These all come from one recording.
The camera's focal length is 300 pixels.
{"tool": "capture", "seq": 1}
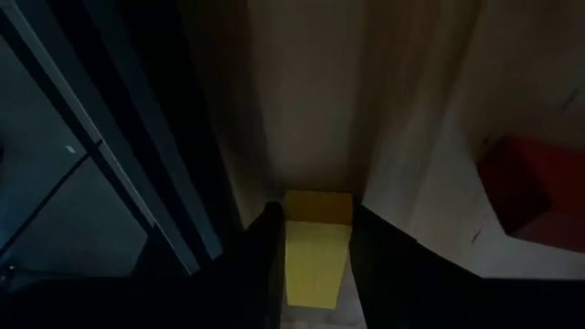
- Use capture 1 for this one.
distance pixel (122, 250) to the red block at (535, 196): 242.2 cm
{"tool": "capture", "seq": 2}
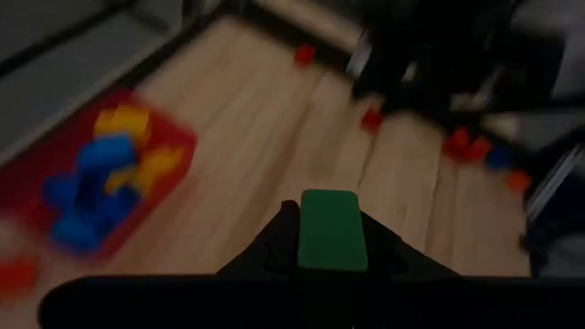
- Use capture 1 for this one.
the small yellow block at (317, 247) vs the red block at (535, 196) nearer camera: the red block
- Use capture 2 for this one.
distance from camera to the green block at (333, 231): 7.6 cm
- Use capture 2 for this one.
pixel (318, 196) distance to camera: 8.9 cm
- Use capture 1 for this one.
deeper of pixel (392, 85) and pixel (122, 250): pixel (122, 250)
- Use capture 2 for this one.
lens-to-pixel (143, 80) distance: 47.5 cm
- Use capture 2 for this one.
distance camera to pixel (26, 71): 139.0 cm
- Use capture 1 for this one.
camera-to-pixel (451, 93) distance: 7.5 cm
